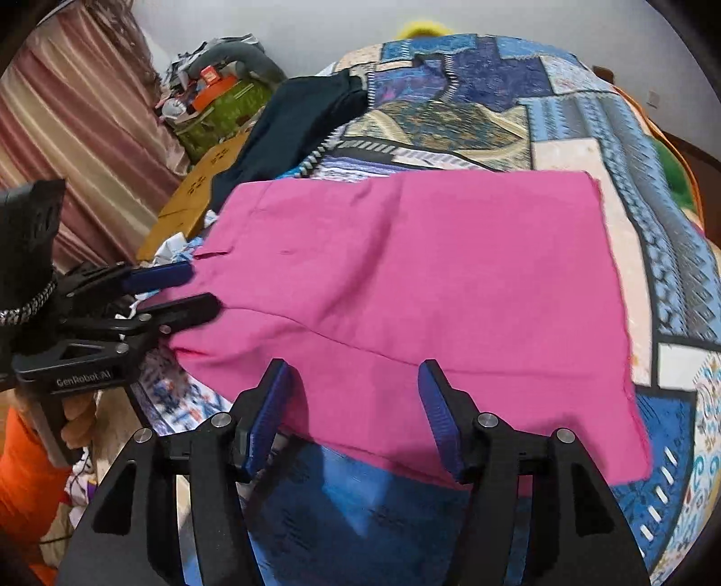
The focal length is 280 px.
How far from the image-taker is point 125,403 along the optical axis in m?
0.132

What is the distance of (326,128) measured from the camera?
0.342 metres

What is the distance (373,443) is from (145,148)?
2024 millimetres

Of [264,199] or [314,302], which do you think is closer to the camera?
[314,302]

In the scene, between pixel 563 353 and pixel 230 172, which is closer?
pixel 563 353

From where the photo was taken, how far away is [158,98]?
118.3 centimetres

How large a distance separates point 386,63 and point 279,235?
611 millimetres

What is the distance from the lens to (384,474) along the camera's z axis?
0.094 meters

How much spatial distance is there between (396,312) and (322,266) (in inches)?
2.04

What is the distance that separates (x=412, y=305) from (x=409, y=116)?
297 millimetres

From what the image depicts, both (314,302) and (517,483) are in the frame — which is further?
(314,302)

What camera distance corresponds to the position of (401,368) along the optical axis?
0.118 m

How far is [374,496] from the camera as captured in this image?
8.9 cm

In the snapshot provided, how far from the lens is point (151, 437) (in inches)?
2.36

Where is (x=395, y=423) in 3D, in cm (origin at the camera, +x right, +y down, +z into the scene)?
(1.7, 4.9, 10.1)

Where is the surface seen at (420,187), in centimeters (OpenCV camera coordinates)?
(5.2, -8.6, 19.8)

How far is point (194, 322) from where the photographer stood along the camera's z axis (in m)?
0.141

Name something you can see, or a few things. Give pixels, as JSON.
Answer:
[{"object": "striped curtain", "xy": [67, 135]}]
